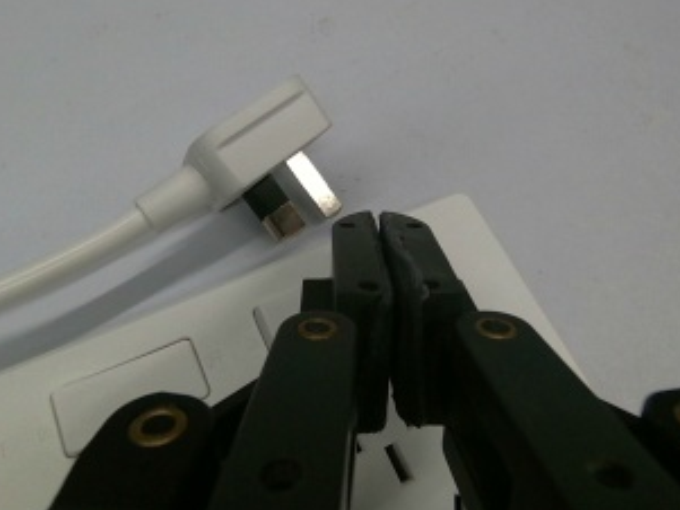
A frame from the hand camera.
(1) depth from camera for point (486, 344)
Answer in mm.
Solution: 69 mm
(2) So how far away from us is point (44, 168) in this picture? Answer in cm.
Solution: 14.8 cm
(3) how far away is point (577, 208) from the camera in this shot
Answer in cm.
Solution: 15.8 cm
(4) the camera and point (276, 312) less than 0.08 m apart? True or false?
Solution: false
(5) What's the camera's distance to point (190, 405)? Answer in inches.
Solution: 2.5 in
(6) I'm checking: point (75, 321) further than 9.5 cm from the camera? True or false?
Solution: true
